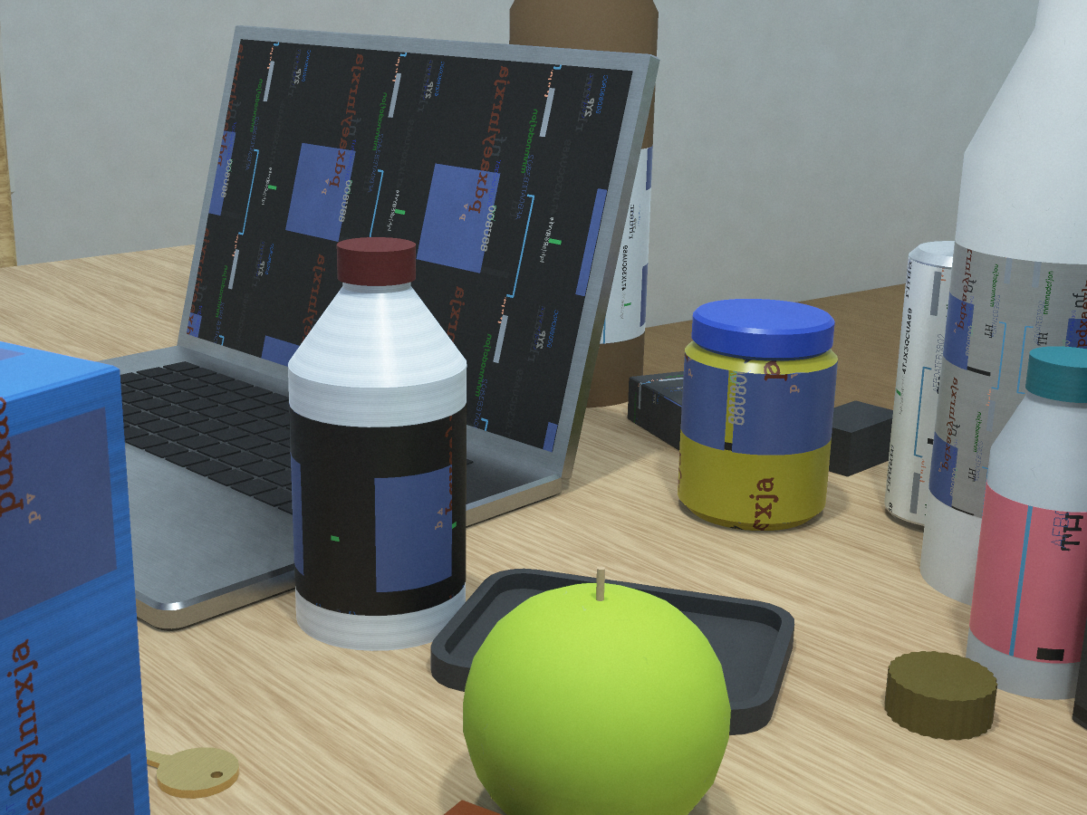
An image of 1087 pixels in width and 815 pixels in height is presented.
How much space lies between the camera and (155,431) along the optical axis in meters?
0.768

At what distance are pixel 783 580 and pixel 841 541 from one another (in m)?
0.058

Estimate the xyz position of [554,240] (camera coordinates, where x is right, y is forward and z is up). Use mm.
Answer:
(6, 733, 86)

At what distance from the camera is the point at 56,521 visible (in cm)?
28.4

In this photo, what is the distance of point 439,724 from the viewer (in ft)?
1.649

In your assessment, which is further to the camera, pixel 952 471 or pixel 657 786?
pixel 952 471

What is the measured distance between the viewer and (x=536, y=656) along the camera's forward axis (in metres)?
0.409

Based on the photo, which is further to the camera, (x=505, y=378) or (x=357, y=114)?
(x=357, y=114)

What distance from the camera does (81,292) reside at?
1145 millimetres

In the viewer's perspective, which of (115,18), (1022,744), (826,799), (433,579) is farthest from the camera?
(115,18)

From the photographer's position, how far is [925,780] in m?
0.475

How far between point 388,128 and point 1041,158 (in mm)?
397

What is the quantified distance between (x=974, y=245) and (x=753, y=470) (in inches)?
6.00

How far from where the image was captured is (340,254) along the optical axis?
537 millimetres

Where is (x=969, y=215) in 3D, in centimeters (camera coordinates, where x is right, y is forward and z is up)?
(17.3, 57.9, 7.8)

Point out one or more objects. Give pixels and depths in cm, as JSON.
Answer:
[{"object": "cap", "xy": [940, 695], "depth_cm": 49.9}, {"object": "bottle", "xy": [378, 460], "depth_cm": 53.3}]

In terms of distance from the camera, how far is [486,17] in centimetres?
323.0

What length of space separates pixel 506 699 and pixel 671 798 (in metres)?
0.055
